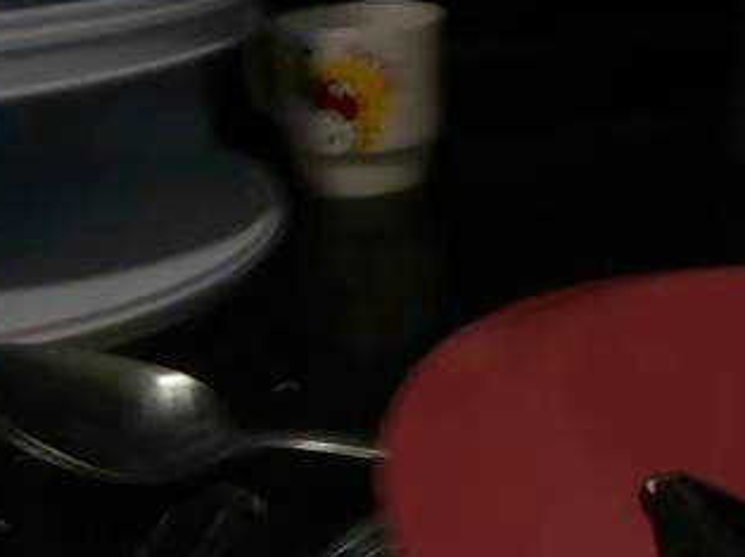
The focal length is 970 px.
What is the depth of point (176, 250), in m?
0.378
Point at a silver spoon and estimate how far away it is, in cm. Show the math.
Location: (112, 418)
Edge pixels: (155, 484), (176, 372)
Size in pixels = sqrt((176 - 155)^2 + (484 - 372)^2) = 114 px
Real size: about 2.9 cm
Distance from the camera = focal length * real size / size in pixels = 970 * 2.9 / 114 = 24.7 cm
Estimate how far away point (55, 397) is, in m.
0.236
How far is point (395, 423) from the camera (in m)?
0.238
